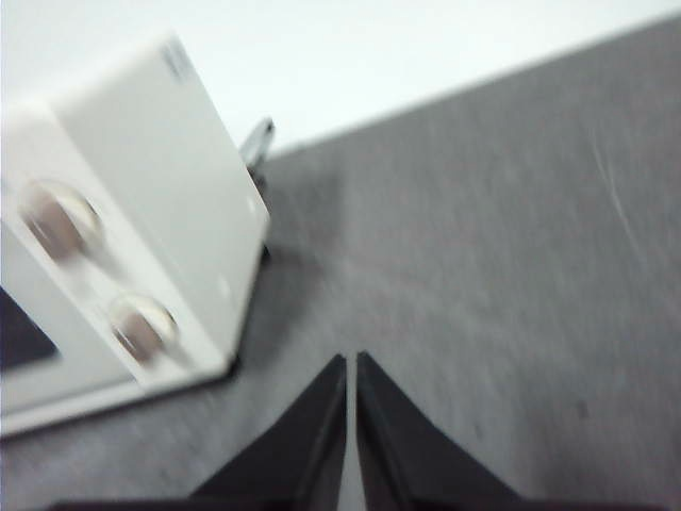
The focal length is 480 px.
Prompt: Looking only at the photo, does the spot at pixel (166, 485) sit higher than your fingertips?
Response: No.

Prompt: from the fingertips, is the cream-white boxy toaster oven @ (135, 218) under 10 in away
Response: Yes.

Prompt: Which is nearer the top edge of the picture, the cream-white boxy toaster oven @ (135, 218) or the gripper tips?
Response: The cream-white boxy toaster oven @ (135, 218).

